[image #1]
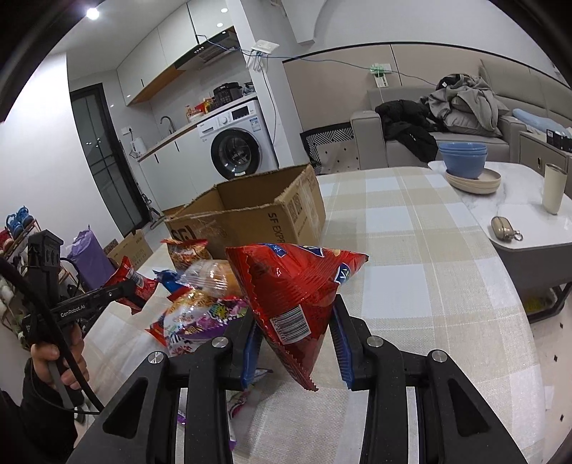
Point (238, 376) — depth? 6.4 centimeters.
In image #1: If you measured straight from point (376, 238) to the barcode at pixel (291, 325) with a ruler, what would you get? 27.7 centimeters.
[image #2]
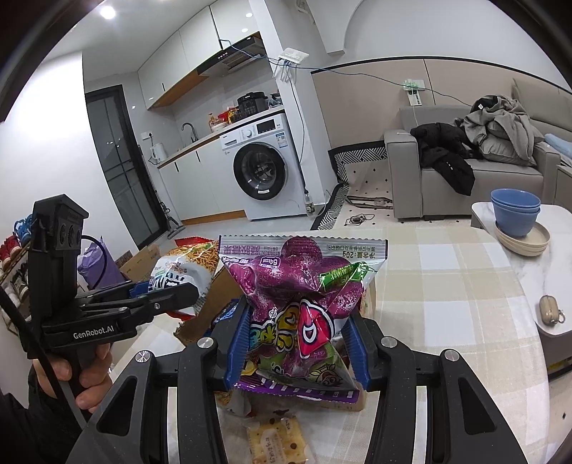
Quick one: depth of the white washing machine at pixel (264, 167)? 191.1 centimeters.
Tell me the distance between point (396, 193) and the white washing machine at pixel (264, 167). 117.9 centimeters.
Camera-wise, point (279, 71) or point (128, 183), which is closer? Point (279, 71).
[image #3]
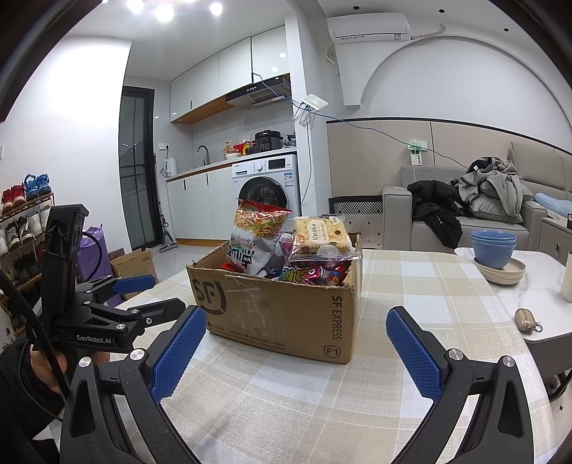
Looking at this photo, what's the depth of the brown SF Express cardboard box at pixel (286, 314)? 23.3 centimeters.
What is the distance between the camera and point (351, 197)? 225.5 centimeters.
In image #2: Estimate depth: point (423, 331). 26.0 centimeters.
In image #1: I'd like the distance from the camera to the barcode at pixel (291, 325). 8.8 centimeters.
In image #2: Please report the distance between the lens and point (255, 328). 10.5 centimeters.
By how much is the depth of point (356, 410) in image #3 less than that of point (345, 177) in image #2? 201.4 centimeters.
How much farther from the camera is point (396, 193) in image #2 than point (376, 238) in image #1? 104.8 centimeters.
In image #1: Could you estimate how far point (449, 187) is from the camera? 39.1 centimeters.
